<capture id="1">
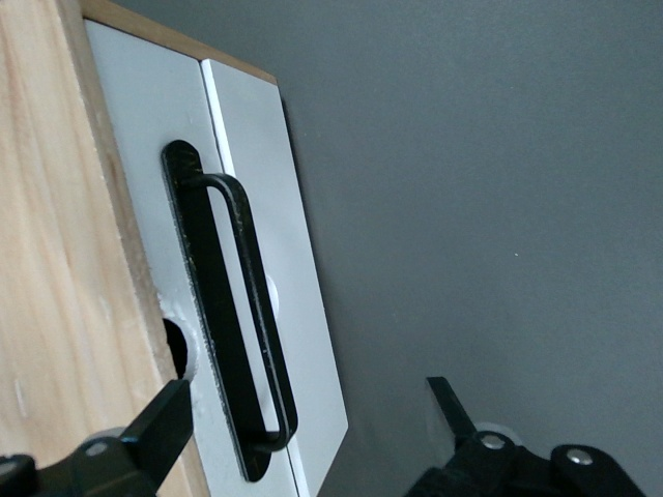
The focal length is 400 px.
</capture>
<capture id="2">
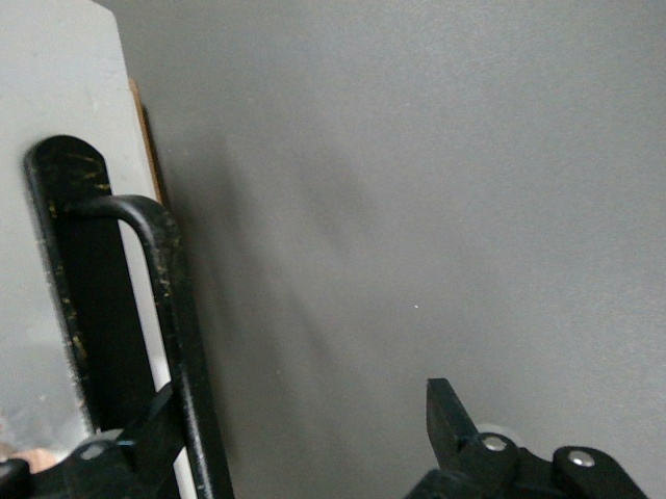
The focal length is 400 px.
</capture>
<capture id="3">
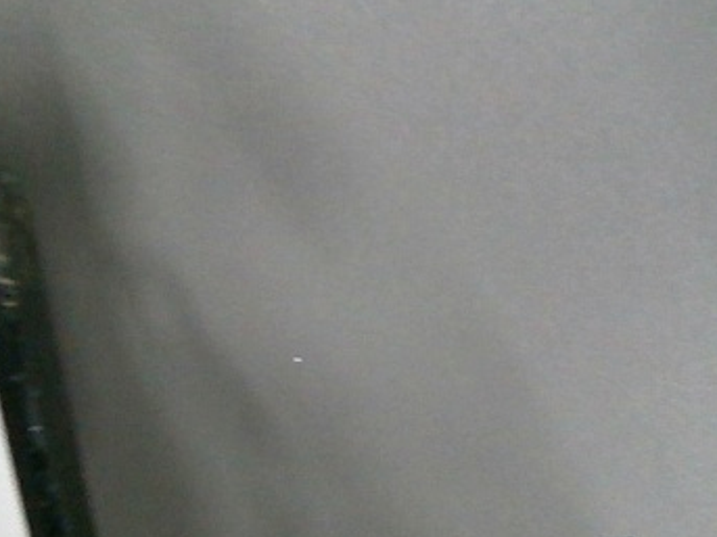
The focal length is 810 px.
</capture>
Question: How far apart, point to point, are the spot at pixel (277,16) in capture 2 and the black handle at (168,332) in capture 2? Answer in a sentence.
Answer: The spot at pixel (277,16) in capture 2 and the black handle at (168,332) in capture 2 sit about 0.221m from each other.

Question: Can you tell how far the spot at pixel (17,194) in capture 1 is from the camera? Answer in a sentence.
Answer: The distance from the camera to the spot at pixel (17,194) in capture 1 is 0.189m.

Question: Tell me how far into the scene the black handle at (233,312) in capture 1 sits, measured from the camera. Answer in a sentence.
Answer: From the lens, the black handle at (233,312) in capture 1 is about 0.246m away.

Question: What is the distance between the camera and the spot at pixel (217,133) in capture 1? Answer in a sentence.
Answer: The camera is separated from the spot at pixel (217,133) in capture 1 by 0.257m.

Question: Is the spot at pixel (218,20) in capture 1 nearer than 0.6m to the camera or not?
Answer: Yes.

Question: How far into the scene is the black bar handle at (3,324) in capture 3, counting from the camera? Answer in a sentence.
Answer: Along the camera's viewing axis, the black bar handle at (3,324) in capture 3 is 0.153m out.

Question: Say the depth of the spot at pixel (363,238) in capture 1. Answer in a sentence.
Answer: The spot at pixel (363,238) in capture 1 is at a depth of 0.361m.

